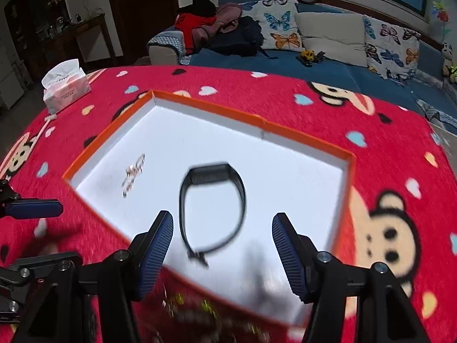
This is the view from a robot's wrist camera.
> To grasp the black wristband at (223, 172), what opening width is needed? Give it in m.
About 0.065 metres, judging by the image.
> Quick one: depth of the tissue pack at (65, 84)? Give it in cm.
About 35.4 centimetres.
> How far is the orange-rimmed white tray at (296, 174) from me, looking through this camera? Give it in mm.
The depth is 228 millimetres.
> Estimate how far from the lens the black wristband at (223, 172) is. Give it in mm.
I'd say 214 millimetres.
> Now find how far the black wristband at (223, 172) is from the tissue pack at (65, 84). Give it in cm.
roughly 42.7 centimetres
